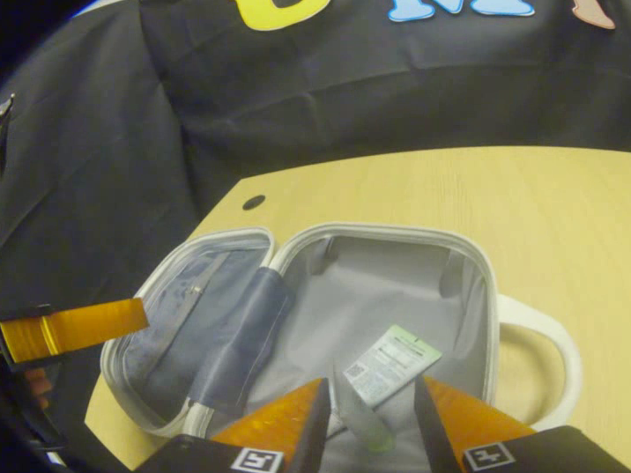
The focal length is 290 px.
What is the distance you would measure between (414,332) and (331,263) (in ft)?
0.426

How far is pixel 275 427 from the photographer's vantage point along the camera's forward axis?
0.087 metres

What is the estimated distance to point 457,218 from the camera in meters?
0.352

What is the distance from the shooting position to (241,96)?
739 mm

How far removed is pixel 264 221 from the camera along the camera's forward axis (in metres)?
0.527

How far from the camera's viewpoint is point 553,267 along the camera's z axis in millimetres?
230

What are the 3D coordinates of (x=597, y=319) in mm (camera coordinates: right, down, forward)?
(270, 87, 158)

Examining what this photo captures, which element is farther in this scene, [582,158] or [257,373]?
[582,158]

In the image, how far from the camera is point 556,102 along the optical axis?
41.3 centimetres

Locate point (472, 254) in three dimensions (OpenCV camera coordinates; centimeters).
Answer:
(13.9, 1.7, 22.2)

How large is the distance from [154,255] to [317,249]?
1.970ft

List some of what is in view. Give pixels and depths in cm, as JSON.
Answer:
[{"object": "suitcase", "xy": [334, 305], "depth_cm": 29.4}, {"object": "skin care tube", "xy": [386, 366], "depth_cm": 22.0}, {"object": "table", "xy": [597, 242], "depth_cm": 21.9}]

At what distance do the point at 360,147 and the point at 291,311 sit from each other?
0.584 metres

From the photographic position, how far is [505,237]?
292mm

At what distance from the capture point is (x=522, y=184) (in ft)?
1.176

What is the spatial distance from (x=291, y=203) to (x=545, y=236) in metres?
0.443

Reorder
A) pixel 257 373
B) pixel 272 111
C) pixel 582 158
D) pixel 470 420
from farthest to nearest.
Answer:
1. pixel 272 111
2. pixel 582 158
3. pixel 257 373
4. pixel 470 420

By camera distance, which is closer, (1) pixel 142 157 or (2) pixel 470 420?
(2) pixel 470 420
